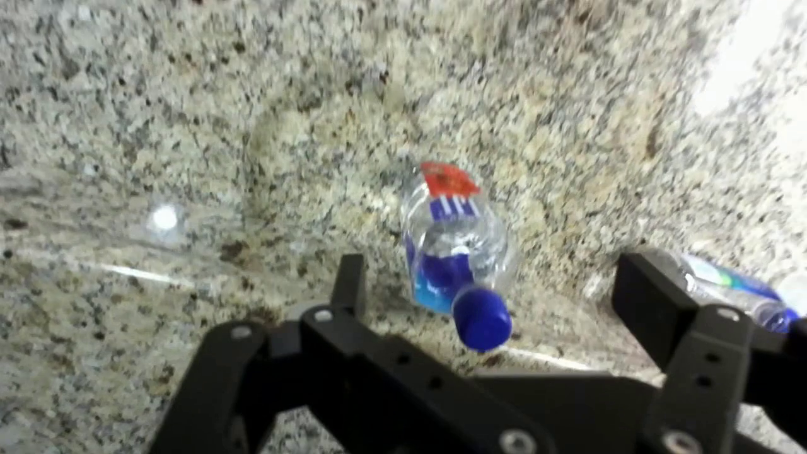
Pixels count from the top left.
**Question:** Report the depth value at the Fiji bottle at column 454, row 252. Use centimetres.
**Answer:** 29 centimetres

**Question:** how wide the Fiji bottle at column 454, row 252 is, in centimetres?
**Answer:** 7 centimetres

